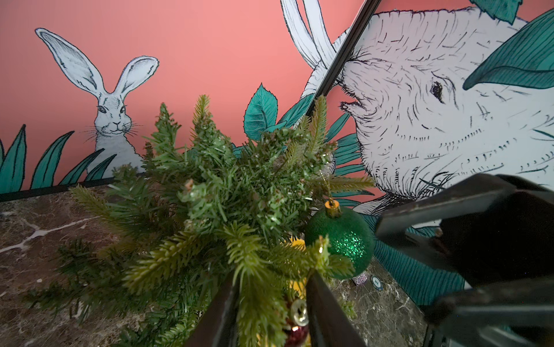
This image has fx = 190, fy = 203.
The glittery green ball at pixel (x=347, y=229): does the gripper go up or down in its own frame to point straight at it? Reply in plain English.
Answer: Go down.
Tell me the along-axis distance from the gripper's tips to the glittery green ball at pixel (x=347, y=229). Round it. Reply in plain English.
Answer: Roughly 5 centimetres.
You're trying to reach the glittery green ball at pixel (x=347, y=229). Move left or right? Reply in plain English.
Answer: Pretty sure it's right.
